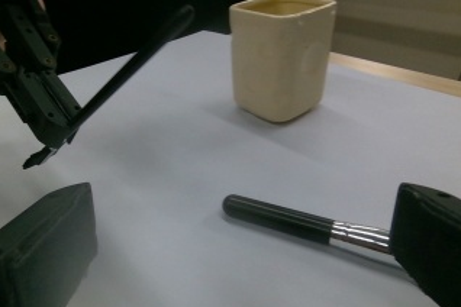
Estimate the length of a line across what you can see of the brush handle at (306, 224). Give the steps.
Real span ≈ 1.6 cm
Endpoints: (304, 237), (309, 213)
Span in the image = sqrt((309 - 304)^2 + (237 - 213)^2) = 25 px
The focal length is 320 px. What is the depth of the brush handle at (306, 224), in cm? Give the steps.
Depth = focal length * real span / span in the image = 320 * 1.6 / 25 = 20.5 cm
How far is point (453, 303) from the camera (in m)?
0.07
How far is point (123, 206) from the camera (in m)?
0.26
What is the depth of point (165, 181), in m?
0.28
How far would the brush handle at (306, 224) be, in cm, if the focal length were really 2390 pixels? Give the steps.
Depth = focal length * real span / span in the image = 2390 * 1.6 / 25 = 153.0 cm
